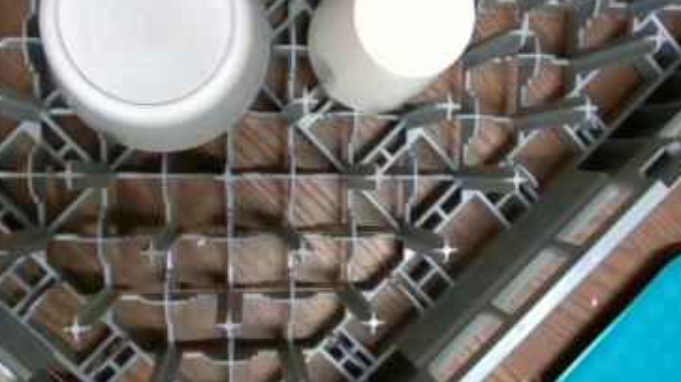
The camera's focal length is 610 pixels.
**Please verify whether the lens is less than 20 cm from pixel (147, 204).**
nope

**Please verify whether the lens is less than 20 cm from pixel (61, 4).**
nope

**Please verify whether the lens is less than 50 cm from pixel (236, 113).**
yep

